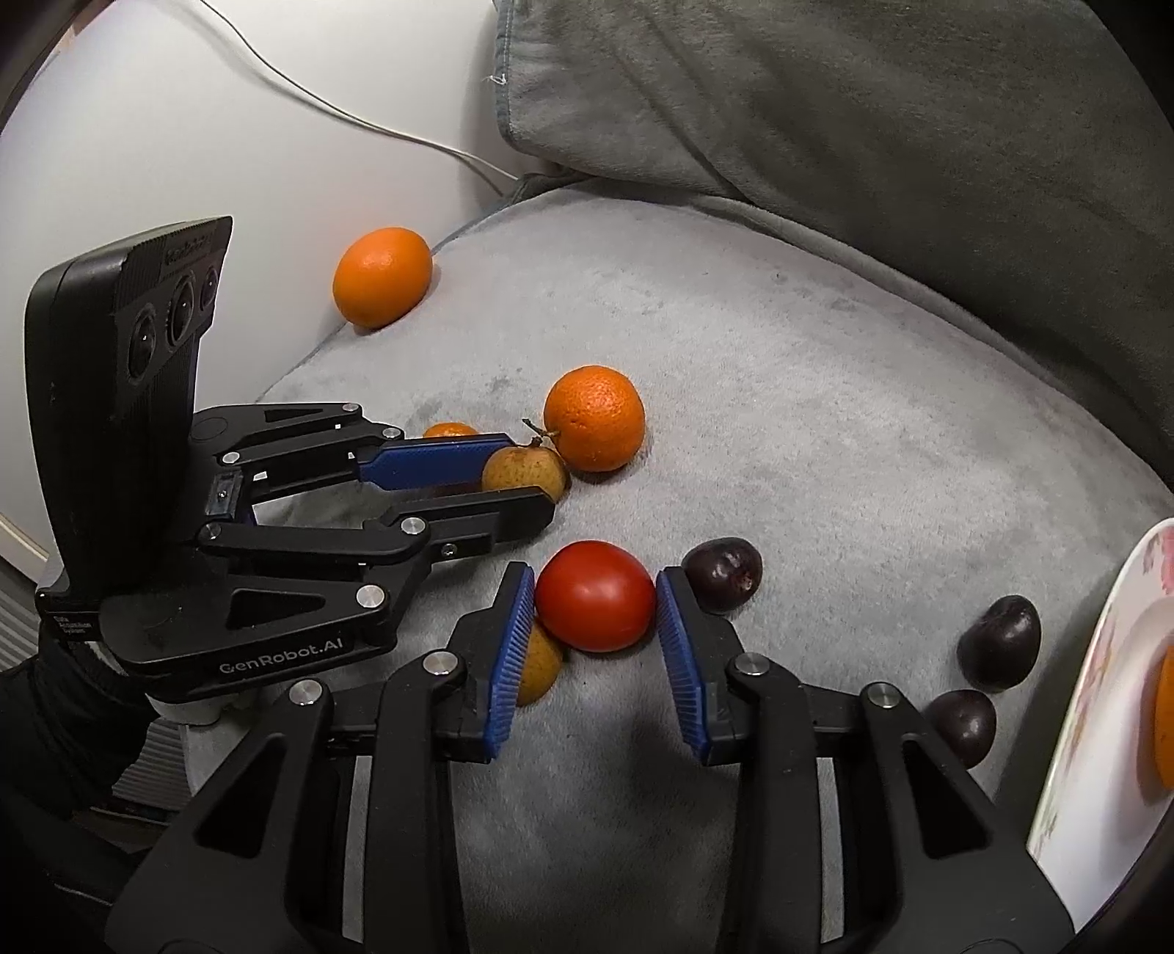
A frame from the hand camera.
<question>If this photo were rotated a quarter turn counterclockwise, would the large orange near (x=385, y=273) end up above or below the glossy red tomato near (x=593, y=597)?</question>
<answer>Below.</answer>
<question>If the large orange near (x=385, y=273) and the glossy red tomato near (x=593, y=597) traded places in a tray, with the large orange near (x=385, y=273) moving to where the glossy red tomato near (x=593, y=597) is, which way in the image would the large orange near (x=385, y=273) move, left or right?</question>
<answer>Right.</answer>
<question>Should the robot plan a wider path for the glossy red tomato near (x=593, y=597) than for the large orange near (x=385, y=273)?</question>
<answer>No.</answer>
<question>If someone wrote a plus sign in front of their answer for the length of the glossy red tomato near (x=593, y=597) minus the length of the large orange near (x=385, y=273), did they err?</question>
<answer>Yes.</answer>
<question>If you index the photo as a matrix with rows counted from the top, does the large orange near (x=385, y=273) sit in an earlier row than the glossy red tomato near (x=593, y=597)?</question>
<answer>Yes.</answer>
